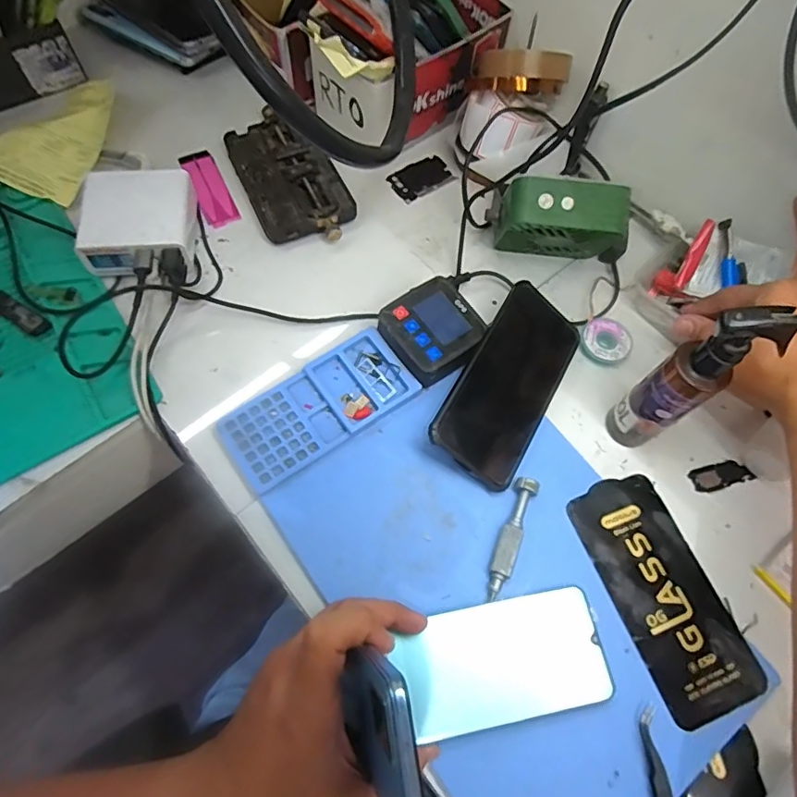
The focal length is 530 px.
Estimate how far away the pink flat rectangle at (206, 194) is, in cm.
51.8
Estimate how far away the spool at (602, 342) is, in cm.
46.5
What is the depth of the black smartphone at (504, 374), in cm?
41.7
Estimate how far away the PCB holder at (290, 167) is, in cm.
51.5
